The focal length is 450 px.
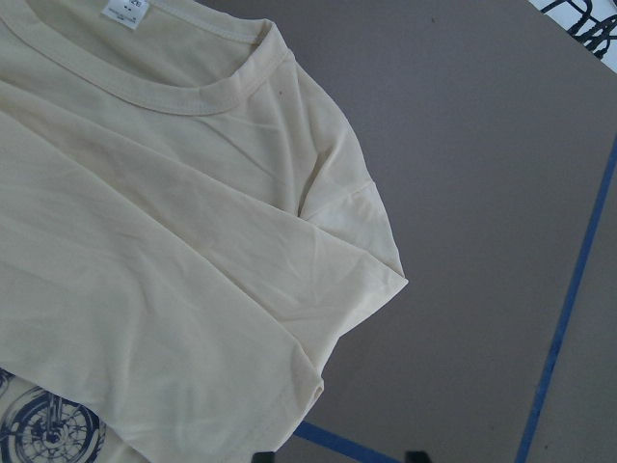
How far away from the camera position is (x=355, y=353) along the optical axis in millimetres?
309

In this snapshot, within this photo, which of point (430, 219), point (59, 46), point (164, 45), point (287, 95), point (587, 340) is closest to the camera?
point (59, 46)

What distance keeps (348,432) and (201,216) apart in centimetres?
17.4

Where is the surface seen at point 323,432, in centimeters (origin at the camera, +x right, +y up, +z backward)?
(1.0, -13.1, -29.6)

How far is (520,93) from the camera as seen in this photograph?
383 mm

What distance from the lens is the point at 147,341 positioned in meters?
0.263

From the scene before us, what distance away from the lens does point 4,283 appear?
240mm

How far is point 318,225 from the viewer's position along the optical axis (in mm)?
310

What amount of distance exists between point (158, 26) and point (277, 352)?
8.75 inches

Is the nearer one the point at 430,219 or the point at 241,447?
the point at 241,447

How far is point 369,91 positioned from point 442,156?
0.077m

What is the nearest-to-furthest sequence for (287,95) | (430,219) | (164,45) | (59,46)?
(59,46), (164,45), (287,95), (430,219)

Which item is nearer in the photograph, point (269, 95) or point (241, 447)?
point (241, 447)

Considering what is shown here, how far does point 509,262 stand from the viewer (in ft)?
1.183

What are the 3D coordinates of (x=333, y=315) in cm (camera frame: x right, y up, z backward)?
(1.6, -5.5, -30.4)

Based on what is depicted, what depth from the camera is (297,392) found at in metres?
0.277

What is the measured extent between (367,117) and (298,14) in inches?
3.46

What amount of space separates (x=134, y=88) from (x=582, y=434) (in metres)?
0.430

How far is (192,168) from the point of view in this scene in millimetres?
286

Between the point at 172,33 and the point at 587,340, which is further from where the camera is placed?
the point at 587,340

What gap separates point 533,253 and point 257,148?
242 millimetres

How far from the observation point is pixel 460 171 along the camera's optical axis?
1.161ft

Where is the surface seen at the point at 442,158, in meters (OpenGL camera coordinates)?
(0.104, 0.059, -0.350)
